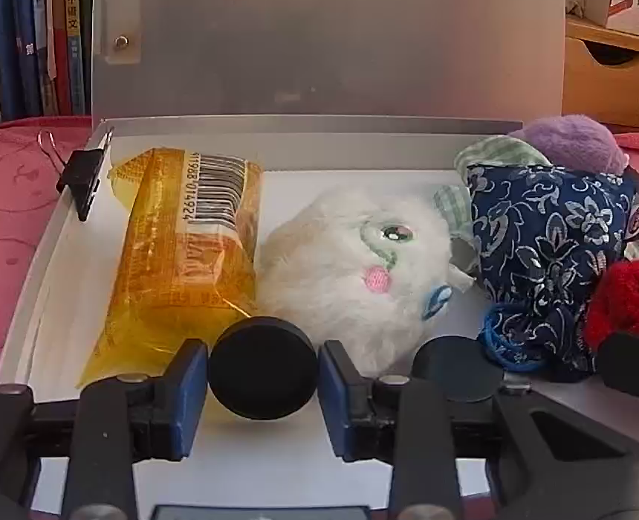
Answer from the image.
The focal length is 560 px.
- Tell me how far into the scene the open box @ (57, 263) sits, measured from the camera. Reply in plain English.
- Estimated at 0.197 metres.
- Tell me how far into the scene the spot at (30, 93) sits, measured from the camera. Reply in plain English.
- Estimated at 0.328 metres.
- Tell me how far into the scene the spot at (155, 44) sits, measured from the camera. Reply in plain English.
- Estimated at 0.306 metres.
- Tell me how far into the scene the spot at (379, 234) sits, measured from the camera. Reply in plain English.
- Estimated at 0.200 metres.
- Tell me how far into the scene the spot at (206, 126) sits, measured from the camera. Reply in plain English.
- Estimated at 0.291 metres.
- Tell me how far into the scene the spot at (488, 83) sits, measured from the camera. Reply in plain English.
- Estimated at 0.355 metres.
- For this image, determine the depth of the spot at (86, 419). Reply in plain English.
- The spot at (86, 419) sits about 0.083 metres away.
